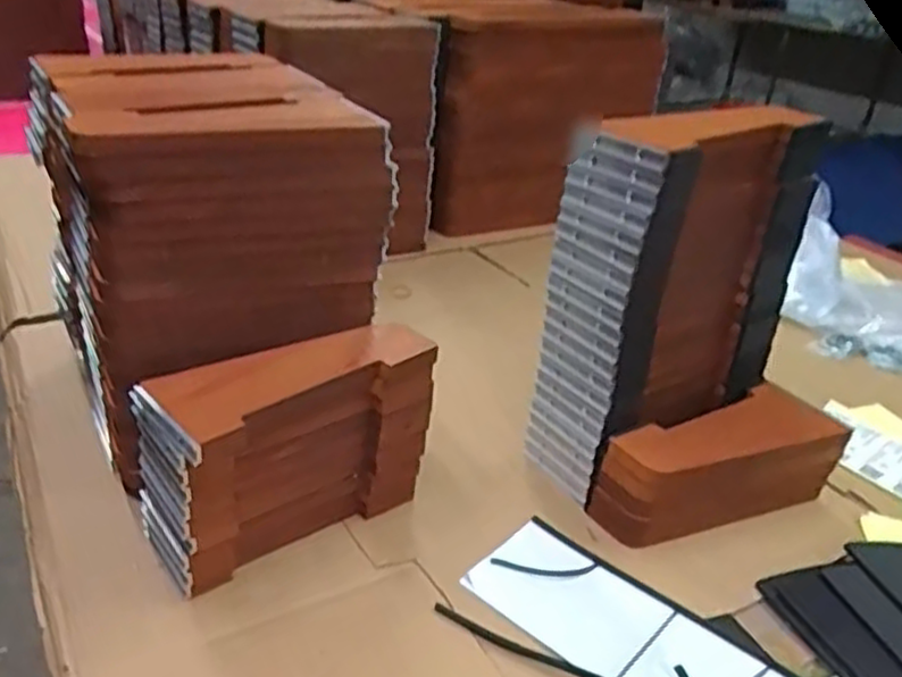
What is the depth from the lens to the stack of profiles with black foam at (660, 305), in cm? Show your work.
Opposite edges: (667, 112), (585, 506)
Actual size across the view ≈ 33.8 cm
Apparent size = √((667 - 585)² + (506 - 112)²) = 402 px
Focal length ≈ 780 px
Depth = focal length · actual size / apparent size = 780 · 33.8 / 402 = 65.6 cm
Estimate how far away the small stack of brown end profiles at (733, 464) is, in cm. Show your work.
Opposite edges: (587, 505), (850, 431)
Actual size across the view ≈ 22.8 cm
Apparent size = √((850 - 587)² + (505 - 431)²) = 273 px
Depth = focal length · actual size / apparent size = 780 · 22.8 / 273 = 65.1 cm
